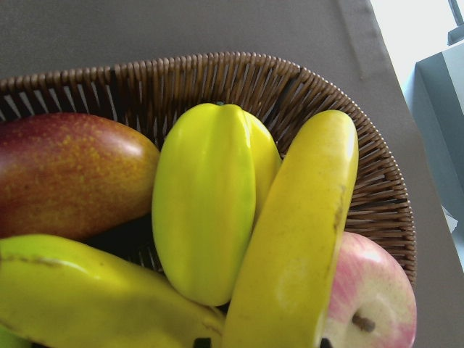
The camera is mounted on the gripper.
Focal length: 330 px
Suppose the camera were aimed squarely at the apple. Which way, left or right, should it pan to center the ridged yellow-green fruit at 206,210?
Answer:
Left.
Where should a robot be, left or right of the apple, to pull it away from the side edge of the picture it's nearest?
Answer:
Left.
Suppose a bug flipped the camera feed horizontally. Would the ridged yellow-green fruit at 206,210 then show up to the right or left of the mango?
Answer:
Left.
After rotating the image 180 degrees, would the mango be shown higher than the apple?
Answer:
No.
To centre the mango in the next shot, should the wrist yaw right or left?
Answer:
Left.
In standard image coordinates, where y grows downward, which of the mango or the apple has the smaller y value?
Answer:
The mango.
